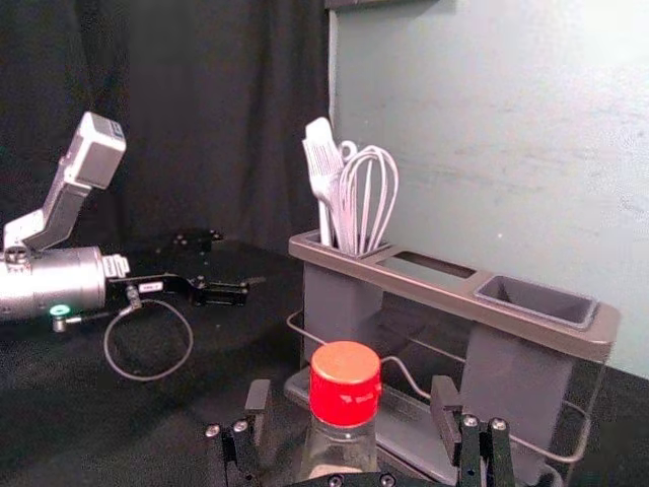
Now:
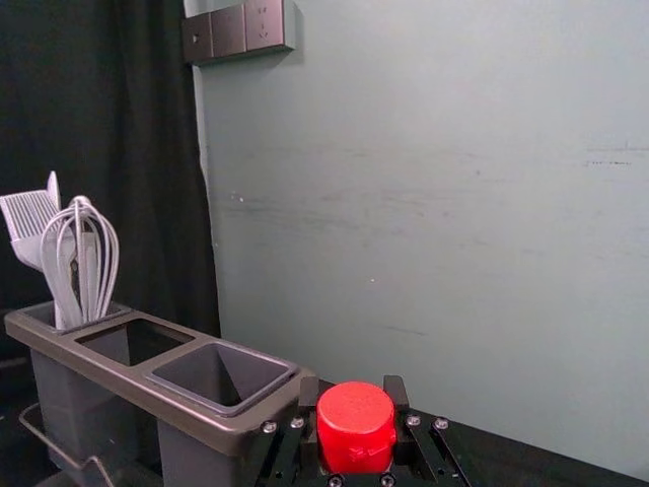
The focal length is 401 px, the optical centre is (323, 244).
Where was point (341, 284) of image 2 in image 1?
[464, 237]
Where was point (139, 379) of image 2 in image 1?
[471, 298]
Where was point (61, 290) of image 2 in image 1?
[344, 222]
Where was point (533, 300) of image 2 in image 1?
out of view
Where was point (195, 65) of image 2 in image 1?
[332, 10]
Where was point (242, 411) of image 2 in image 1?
[588, 327]
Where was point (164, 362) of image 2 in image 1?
[479, 287]
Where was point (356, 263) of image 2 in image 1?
[484, 217]
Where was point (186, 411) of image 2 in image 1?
[537, 323]
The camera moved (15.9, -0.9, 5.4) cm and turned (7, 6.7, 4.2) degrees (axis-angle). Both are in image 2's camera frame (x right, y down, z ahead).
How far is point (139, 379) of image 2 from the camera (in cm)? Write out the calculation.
Same point in image 1: (471, 298)
Lens distortion: small
Corrected for the turn = (471, 298) rotated by (-7, -6.7, -4.2) degrees = (428, 337)
Parallax in x = 428 - 139 = 289 px
Pixels from centre = 428 - 323 = 105 px
Depth = (focal length × move right - pixels from centre × move ahead) / parallax = (401 × 15.9 - 105 × 5.4) / 289 = (6375.9 - 567) / 289 = 5808.9 / 289 = 20.1 cm
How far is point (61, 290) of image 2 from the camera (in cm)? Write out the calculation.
Same point in image 1: (344, 222)
Lens distortion: small
Corrected for the turn = (344, 222) rotated by (-7, -6.7, -4.2) degrees = (297, 271)
Parallax in x = 297 - 61 = 236 px
Pixels from centre = 297 - 323 = -26 px
Depth = (focal length × move right - pixels from centre × move ahead) / parallax = (401 × 15.9 - (-26) × 5.4) / 236 = (6375.9 - (-140.4)) / 236 = 6516.3 / 236 = 27.6 cm
